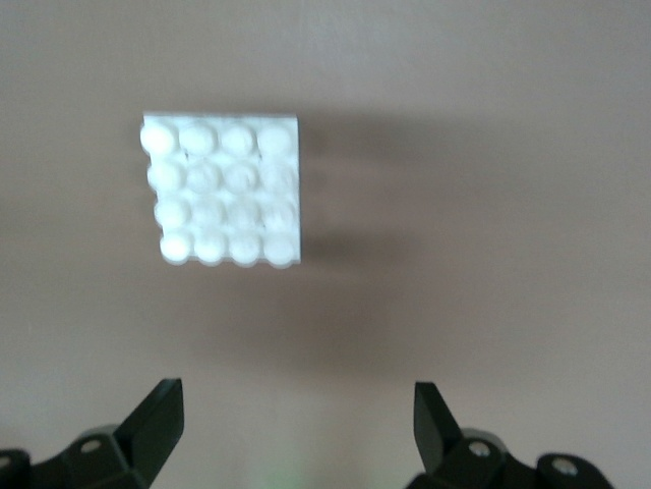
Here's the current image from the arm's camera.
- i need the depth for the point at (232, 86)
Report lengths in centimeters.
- roughly 31.5 centimeters
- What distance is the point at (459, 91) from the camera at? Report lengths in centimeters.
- roughly 30.7 centimeters
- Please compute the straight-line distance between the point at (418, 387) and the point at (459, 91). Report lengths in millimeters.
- roughly 250 millimeters
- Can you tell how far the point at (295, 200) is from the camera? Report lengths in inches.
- roughly 13.4 inches
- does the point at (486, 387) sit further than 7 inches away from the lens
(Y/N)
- Y
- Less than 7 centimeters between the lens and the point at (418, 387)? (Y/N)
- N
